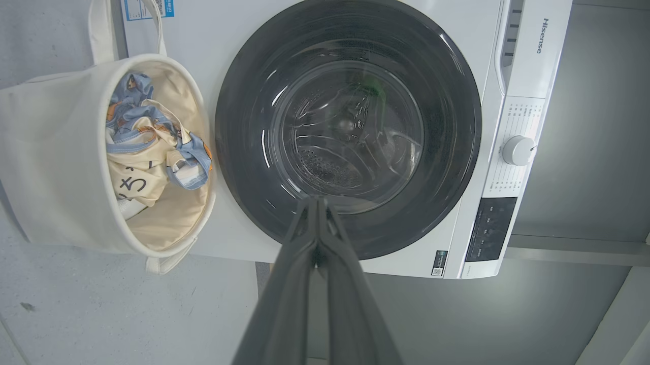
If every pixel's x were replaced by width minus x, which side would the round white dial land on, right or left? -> Left.
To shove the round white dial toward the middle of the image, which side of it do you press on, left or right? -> Right.
